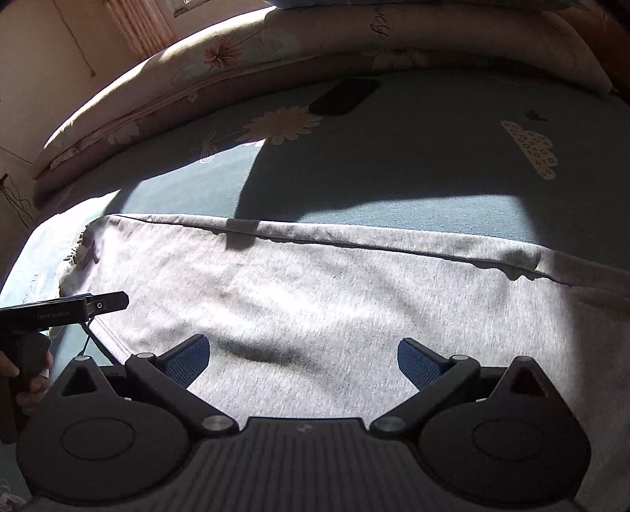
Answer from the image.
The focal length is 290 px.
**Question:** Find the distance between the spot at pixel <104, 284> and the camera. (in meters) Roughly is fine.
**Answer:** It's 0.34 m away.

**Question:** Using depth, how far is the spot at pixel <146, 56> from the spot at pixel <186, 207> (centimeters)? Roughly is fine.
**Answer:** Just about 217 cm.

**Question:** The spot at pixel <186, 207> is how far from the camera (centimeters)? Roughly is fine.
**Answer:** Close to 38 cm.

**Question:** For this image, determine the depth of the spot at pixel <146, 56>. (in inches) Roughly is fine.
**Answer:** Somewhere near 60 in.

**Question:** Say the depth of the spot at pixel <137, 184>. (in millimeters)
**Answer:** Its depth is about 489 mm.

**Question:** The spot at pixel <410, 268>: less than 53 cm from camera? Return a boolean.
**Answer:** True

